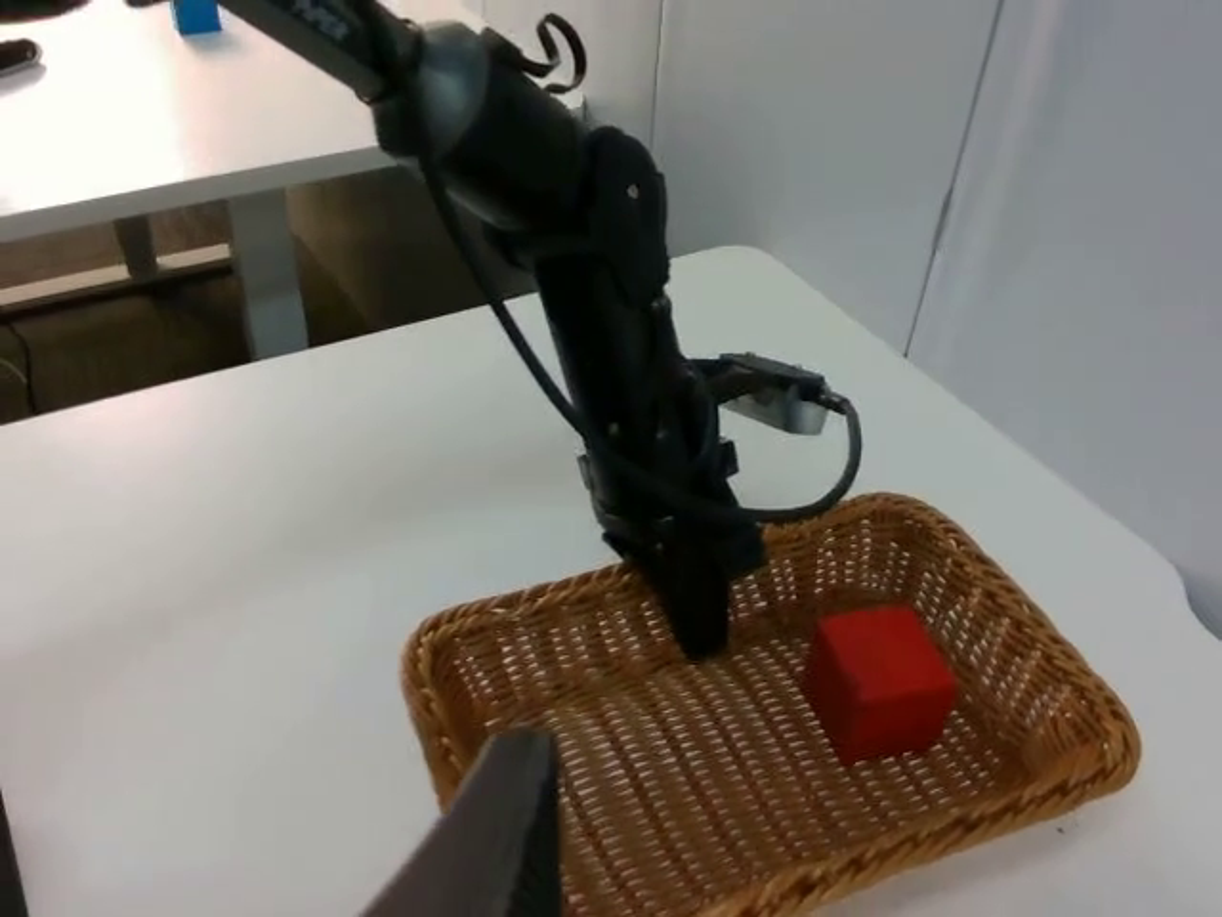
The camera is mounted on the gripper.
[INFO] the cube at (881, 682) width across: 7.5 centimetres
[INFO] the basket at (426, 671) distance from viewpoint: 56.1 centimetres
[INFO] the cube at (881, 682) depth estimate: 57.9 centimetres
